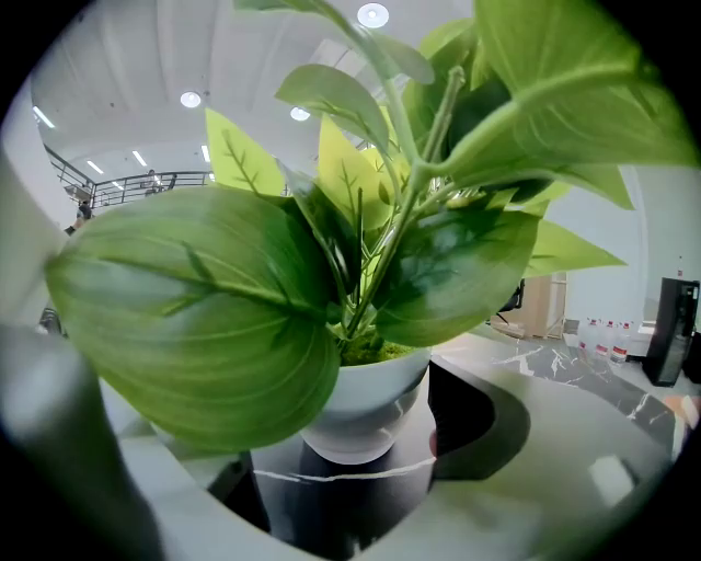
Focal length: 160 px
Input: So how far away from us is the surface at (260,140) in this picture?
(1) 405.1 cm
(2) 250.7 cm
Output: (1)
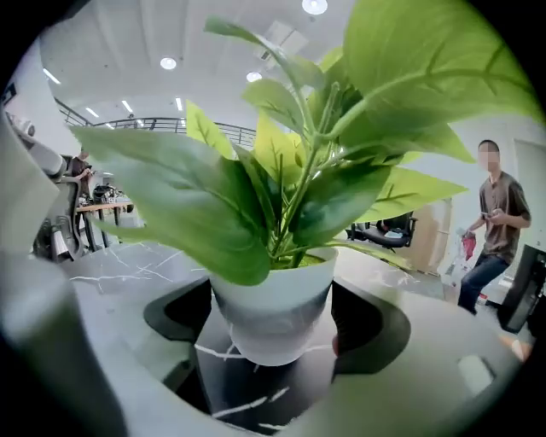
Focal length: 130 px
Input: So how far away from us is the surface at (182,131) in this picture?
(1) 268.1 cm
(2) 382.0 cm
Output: (2)
